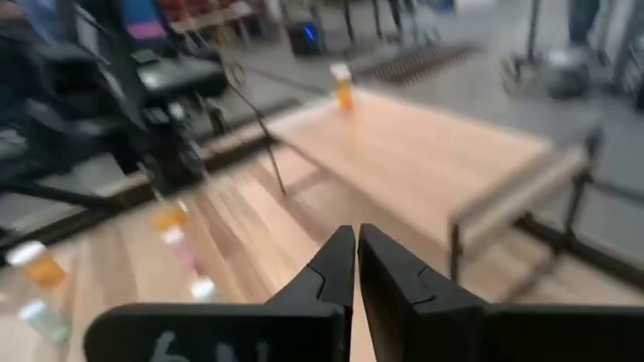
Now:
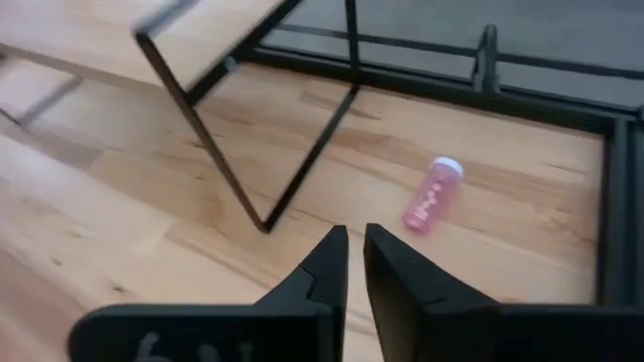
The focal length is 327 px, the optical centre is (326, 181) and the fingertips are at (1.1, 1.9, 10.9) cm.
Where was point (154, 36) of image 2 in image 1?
[462, 226]
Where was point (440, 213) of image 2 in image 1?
out of view
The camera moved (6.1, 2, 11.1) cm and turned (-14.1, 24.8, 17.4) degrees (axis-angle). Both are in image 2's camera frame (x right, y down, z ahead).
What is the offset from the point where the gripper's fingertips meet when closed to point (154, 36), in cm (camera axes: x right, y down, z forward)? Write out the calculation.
Same point in image 1: (462, 226)
Lens distortion: small
Without the rotation = (462, 226) rotated by (14.1, -24.8, -17.4) degrees = (310, 126)
Parallax in x = 310 - 154 = 156 px
Pixels from centre = 310 - 326 = -16 px
Depth = (focal length * move right - pixels from centre * move ahead) / parallax = (327 * 6.1 - (-16) * 11.1) / 156 = (1994.7 - (-177.6)) / 156 = 2172.3 / 156 = 13.9 cm
Right of the camera ≈ -7.4 cm
Down from the camera ≈ -6.3 cm
From the fingertips = (right, down, depth) - fingertips = (-7.4, -6.3, 13.9) - (1.1, 1.9, 10.9) = (-8.5, -8.2, 3.0) cm
Is that point where the fingertips would close? no
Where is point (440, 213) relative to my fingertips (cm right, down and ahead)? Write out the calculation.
Same point in image 1: out of view, so can't triangulate
Depth ≈ 26.6 cm
Right of the camera = (x - centre x) * depth / focal length = (440 - 326) * 26.6 / 327 = 9.3 cm
Down from the camera = (y - centre y) * depth / focal length = (213 - 181) * 26.6 / 327 = 2.6 cm
From the fingertips = (right, down, depth) - fingertips = (9.3, 2.6, 26.6) - (1.1, 1.9, 10.9) = (8.2, 0.7, 15.7) cm
Is that point where the fingertips would close? no
